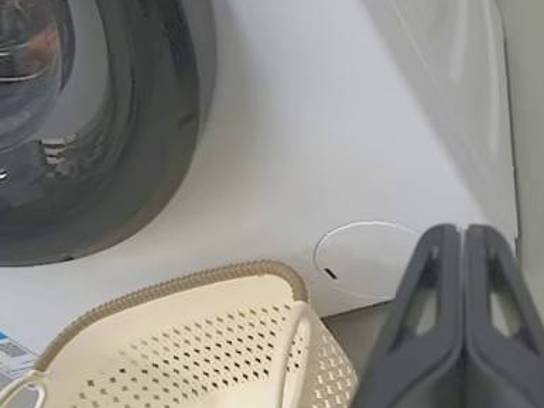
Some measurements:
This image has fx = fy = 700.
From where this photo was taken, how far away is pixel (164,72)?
0.411 m

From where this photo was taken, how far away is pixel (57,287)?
0.675 m

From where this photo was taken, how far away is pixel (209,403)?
0.695 m

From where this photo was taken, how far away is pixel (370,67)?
0.427 m

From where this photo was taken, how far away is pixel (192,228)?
0.578 m

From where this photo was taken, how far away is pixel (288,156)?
0.500 m

